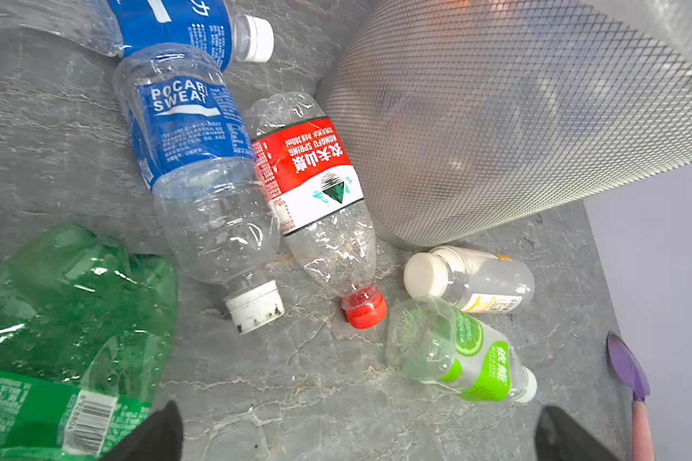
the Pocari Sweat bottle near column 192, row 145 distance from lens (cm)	20.1
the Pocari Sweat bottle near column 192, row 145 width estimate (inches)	2.3
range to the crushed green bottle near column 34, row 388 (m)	0.158
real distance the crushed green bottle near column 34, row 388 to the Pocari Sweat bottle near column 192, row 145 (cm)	12.6
